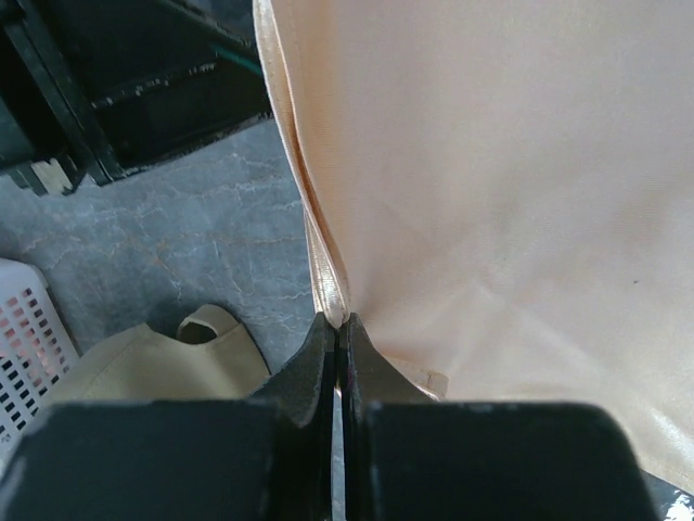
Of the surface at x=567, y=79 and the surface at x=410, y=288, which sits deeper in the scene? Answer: surface at x=410, y=288
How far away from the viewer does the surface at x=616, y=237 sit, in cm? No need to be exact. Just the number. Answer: 16
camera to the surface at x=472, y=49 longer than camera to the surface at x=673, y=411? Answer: No.
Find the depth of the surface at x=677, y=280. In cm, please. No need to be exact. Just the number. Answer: 15
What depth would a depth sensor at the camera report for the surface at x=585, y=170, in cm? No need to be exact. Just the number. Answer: 15
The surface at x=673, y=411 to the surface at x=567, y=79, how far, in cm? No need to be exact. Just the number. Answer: 14
